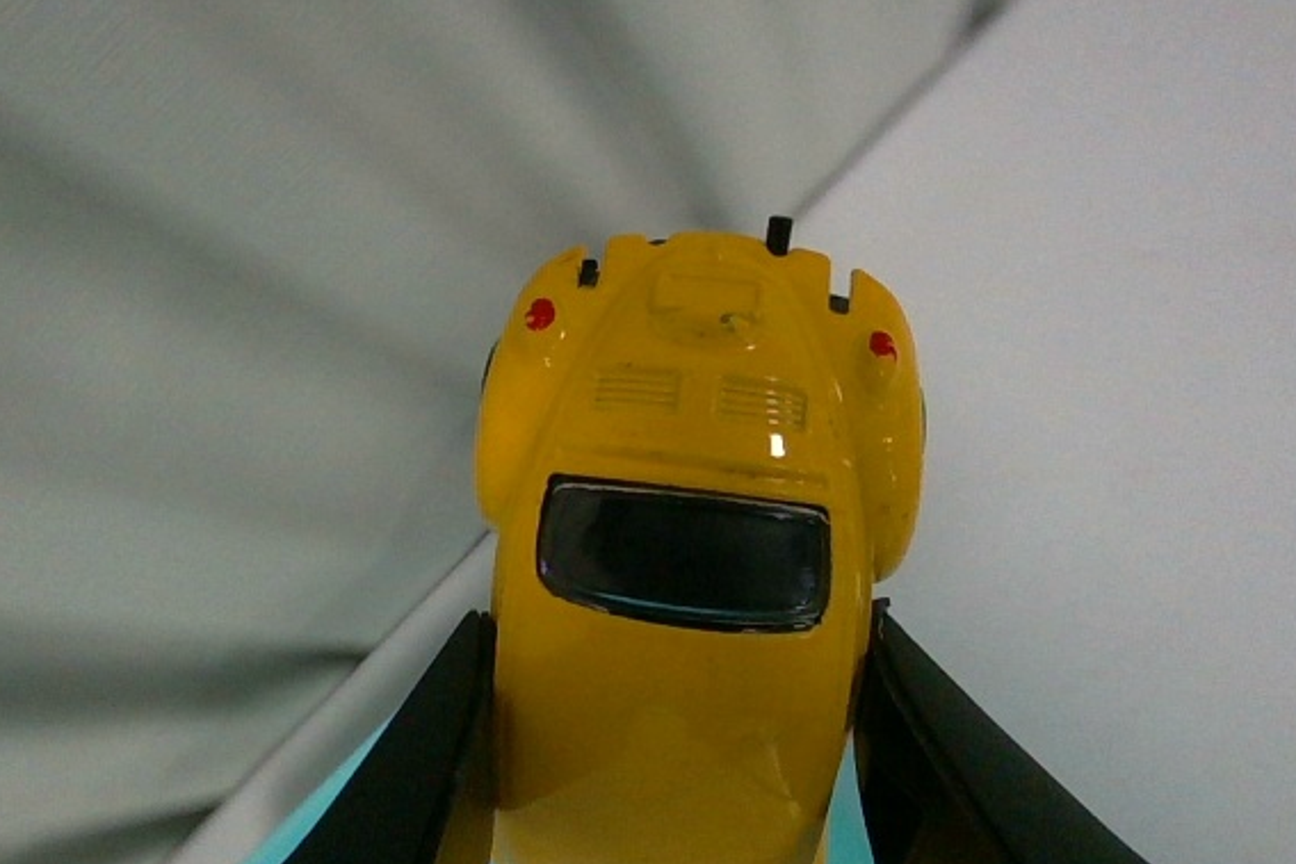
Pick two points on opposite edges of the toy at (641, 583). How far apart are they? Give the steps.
True size ≈ 3.5 cm
Endpoints: (493, 583), (870, 583)
Size in pixels = 870 - 493 = 377 px
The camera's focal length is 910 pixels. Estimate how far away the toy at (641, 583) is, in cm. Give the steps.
Distance from the camera = focal length × true size / size in pixels = 910 × 3.5 / 377 = 8.4 cm
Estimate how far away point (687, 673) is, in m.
0.082
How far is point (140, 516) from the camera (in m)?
0.248
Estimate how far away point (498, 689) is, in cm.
8.6
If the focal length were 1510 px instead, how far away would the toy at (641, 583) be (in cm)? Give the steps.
Distance from the camera = focal length × true size / size in pixels = 1510 × 3.5 / 377 = 14.0 cm
